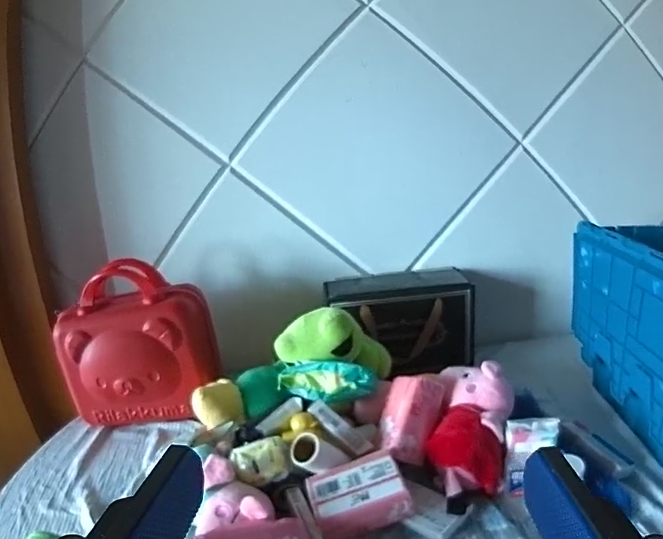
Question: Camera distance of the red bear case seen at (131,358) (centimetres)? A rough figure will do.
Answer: About 74cm.

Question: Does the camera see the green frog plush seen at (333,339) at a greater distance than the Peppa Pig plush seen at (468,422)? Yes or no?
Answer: Yes.

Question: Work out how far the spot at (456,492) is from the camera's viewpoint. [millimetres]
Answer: About 515mm.

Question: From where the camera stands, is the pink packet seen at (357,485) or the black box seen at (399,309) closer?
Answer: The pink packet.

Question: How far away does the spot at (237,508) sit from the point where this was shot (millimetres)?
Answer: About 490mm.

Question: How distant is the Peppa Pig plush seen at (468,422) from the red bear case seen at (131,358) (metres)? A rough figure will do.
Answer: About 0.55m.

